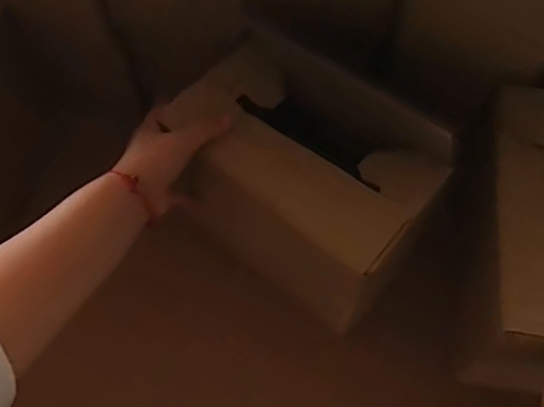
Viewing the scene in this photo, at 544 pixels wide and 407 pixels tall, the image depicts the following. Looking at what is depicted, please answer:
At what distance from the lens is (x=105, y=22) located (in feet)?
1.641

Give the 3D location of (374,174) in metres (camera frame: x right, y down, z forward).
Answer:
(0.086, -0.024, 0.455)

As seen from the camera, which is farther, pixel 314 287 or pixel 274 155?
pixel 314 287

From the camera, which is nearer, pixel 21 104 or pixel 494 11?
pixel 494 11

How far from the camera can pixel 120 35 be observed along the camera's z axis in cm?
50.6

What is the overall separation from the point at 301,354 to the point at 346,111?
0.863 ft

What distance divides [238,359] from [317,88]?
11.72 inches

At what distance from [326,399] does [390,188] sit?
254 millimetres

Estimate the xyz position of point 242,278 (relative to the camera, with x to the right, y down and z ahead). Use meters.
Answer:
(-0.032, 0.083, 0.601)

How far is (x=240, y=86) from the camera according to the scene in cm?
50.4

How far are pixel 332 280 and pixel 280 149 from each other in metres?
0.185

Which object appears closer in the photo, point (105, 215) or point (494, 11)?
point (105, 215)

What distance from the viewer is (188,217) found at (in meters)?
0.585

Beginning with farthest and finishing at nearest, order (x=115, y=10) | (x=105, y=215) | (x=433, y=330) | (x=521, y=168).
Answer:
(x=433, y=330) → (x=115, y=10) → (x=521, y=168) → (x=105, y=215)

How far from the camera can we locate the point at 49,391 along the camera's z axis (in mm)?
523

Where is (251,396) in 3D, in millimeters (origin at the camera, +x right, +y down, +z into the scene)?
(-22, 205, 578)

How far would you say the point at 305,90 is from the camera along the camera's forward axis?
514 millimetres

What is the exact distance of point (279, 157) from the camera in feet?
1.533

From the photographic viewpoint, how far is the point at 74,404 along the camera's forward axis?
1.745 feet

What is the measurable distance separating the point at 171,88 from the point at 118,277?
7.89 inches

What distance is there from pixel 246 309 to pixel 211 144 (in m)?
0.219

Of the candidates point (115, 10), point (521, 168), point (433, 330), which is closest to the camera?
point (521, 168)

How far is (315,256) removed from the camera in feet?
1.965
